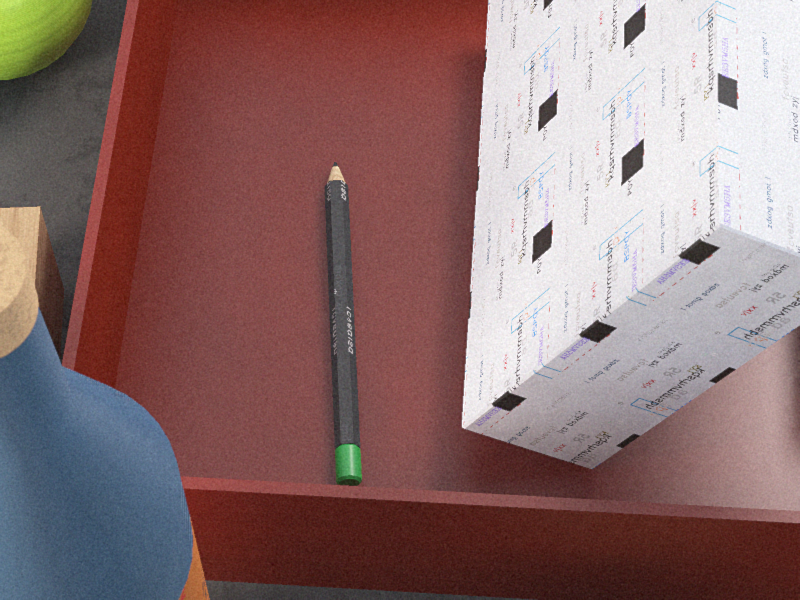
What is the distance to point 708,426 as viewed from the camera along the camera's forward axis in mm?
790

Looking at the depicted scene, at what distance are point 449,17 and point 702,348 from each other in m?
0.25

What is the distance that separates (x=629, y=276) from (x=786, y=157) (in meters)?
0.06

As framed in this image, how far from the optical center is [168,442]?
582 millimetres

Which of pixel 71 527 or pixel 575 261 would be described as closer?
pixel 71 527

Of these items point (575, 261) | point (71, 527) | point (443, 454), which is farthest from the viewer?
point (443, 454)

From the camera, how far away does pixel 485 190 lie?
2.649ft

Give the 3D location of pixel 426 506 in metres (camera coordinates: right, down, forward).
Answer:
(0.009, 0.069, 0.698)

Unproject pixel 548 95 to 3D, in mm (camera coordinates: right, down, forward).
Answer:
(56, -77, 781)

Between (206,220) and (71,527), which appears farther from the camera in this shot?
(206,220)

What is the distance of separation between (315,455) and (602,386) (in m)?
0.12

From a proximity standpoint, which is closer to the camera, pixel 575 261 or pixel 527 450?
pixel 575 261

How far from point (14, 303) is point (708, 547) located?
12.42 inches

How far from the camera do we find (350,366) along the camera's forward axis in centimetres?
79.6

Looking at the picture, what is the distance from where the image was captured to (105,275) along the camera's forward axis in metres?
0.77

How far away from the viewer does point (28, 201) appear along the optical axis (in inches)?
33.59

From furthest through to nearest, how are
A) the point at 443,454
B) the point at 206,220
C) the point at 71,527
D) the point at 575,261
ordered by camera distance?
1. the point at 206,220
2. the point at 443,454
3. the point at 575,261
4. the point at 71,527

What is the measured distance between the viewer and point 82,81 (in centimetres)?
88.5

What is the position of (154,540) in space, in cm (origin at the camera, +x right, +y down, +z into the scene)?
(-6.6, 6.5, 56.3)

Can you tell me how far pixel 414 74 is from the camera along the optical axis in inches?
34.66

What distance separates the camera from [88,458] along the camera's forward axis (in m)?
0.54

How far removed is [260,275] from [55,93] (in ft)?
0.43

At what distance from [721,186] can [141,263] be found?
0.28 m
